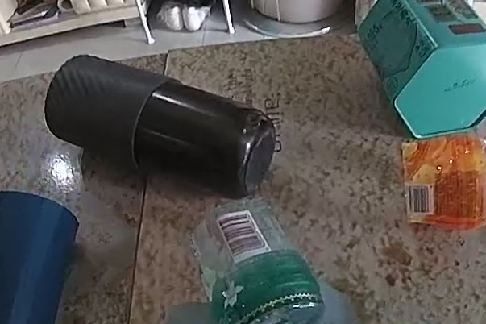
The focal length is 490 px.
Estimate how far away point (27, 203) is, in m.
0.31
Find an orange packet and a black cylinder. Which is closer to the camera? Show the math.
Orange packet: pixel (447, 171), depth ~ 29.1 cm
Black cylinder: pixel (143, 119), depth ~ 33.8 cm
Comparison: 29.1 < 33.8
Answer: orange packet
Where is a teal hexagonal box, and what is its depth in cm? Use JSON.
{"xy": [442, 65], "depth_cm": 31.6}
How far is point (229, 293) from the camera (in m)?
0.27
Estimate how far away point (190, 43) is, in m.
1.93
